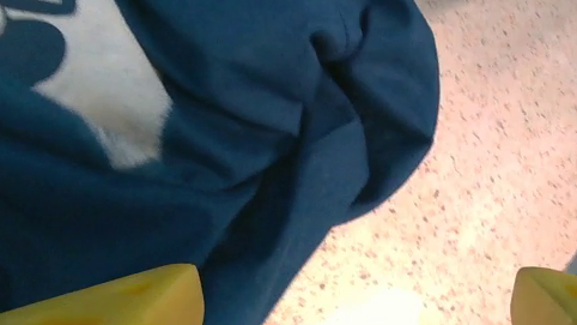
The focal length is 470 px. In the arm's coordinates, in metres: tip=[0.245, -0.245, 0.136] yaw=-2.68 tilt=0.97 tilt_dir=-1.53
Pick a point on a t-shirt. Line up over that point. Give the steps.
T-shirt: at (266, 13)
Going straight down, the gripper lands at: (225, 295)
Gap right in the image ≈ -0.002 m
Gap up in the image ≈ 0.107 m
Image right, in the arm's axes = (cos(yaw), sin(yaw)) = (cos(-2.68), sin(-2.68)) = (-0.895, -0.445)
Image up, in the arm's axes = (-sin(yaw), cos(yaw)) = (0.445, -0.895)
Move = gap right * image right + gap up * image up = -0.002 * (-0.895, -0.445) + 0.107 * (0.445, -0.895) = (0.049, -0.095) m
New position = tip + move = (0.245, -0.245) + (0.049, -0.095) = (0.294, -0.340) m
Distance to move = sqrt(0.049^2 + (-0.095)^2) = 0.107 m
Already lined up (within 0.02 m)? 0.107 >= 0.02, so no
